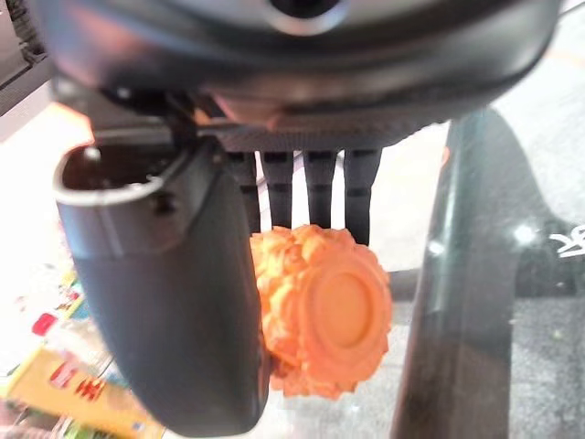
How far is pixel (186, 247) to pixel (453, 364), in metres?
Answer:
around 0.159 metres
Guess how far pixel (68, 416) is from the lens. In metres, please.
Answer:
around 0.304 metres
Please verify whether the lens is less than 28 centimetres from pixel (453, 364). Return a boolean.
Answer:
true
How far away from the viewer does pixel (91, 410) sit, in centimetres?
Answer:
around 31.5 centimetres
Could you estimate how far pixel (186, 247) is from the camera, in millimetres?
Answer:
around 48 millimetres
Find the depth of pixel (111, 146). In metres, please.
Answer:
around 0.048 metres
